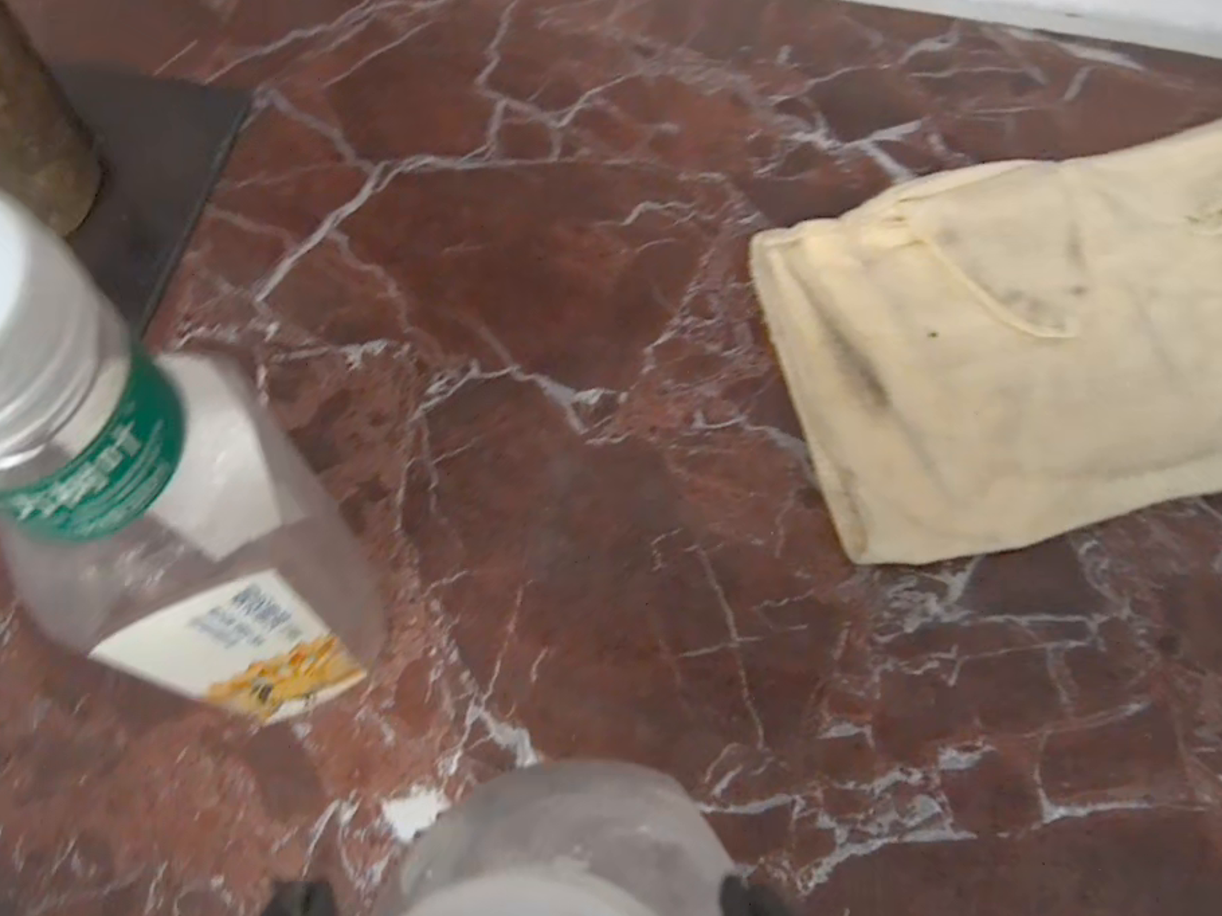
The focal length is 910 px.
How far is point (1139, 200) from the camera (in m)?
0.355
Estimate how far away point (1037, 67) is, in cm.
39.8
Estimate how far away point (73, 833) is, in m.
0.303
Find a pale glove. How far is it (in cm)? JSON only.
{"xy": [1064, 344], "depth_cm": 33.6}
